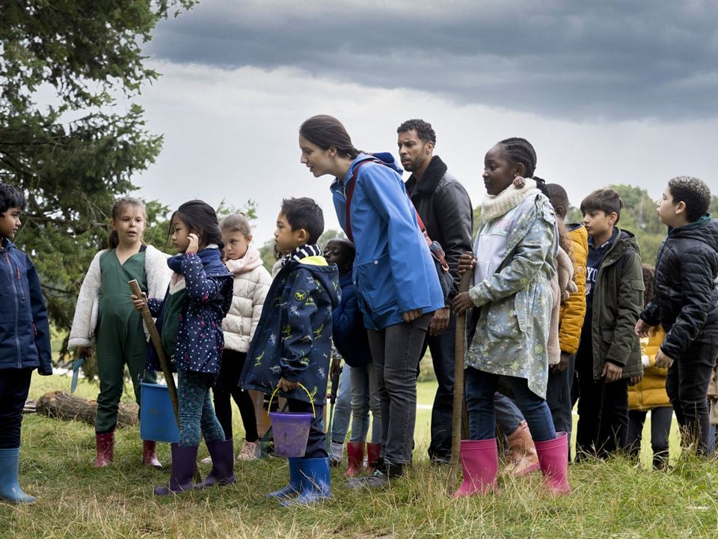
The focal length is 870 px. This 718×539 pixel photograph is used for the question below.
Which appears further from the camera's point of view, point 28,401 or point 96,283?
point 28,401

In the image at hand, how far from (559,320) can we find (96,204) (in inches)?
322

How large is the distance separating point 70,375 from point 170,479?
38.6ft

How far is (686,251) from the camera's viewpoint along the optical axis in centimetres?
552

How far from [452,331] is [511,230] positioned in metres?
0.96

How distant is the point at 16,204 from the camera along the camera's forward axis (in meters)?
5.26

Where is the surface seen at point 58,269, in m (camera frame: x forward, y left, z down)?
(11.32, 3.87, 0.00)

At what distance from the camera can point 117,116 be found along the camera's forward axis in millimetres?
12011

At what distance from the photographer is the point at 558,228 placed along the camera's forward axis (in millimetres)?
5298

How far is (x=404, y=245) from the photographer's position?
15.8 feet

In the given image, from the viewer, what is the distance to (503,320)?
4.70 metres

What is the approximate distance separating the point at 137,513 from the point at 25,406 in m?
5.13

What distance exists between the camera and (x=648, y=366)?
21.2 feet

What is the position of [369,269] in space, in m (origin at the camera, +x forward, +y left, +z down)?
(4.96, -0.06, 0.00)

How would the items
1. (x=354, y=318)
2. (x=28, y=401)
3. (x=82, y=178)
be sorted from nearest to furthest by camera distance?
1. (x=354, y=318)
2. (x=28, y=401)
3. (x=82, y=178)

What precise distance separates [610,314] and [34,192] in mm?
8613

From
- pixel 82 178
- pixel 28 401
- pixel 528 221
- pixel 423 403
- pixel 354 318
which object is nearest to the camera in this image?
pixel 528 221

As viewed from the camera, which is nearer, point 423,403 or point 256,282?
point 256,282

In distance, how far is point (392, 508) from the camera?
4467 mm

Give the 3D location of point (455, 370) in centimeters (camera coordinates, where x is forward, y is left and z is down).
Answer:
(503, -55, 58)

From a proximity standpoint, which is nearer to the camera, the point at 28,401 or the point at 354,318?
the point at 354,318

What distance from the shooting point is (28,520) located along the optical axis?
466 centimetres

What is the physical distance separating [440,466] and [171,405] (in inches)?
68.3
